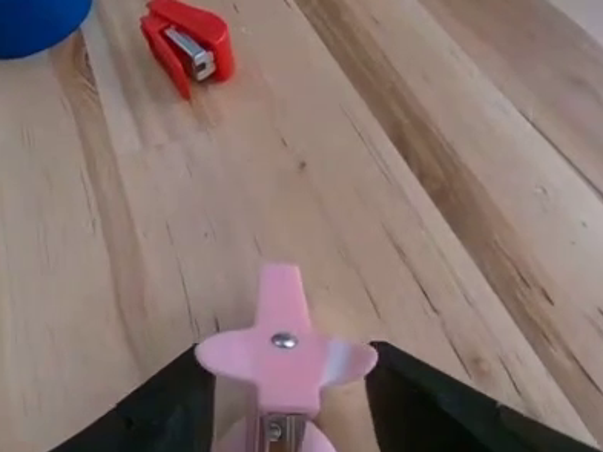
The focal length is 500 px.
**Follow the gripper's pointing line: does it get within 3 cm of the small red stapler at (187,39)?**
no

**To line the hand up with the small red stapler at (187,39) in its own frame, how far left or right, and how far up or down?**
It's 33 mm to the left and 74 mm up in the gripper's frame.

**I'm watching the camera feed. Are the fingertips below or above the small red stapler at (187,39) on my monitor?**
In the picture, the fingertips are below the small red stapler at (187,39).

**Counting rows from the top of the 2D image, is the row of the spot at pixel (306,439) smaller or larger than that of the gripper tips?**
The row number is larger for the spot at pixel (306,439).

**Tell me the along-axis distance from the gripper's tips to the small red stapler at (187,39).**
104 mm in the pointing direction.

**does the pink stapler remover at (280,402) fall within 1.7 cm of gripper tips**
no

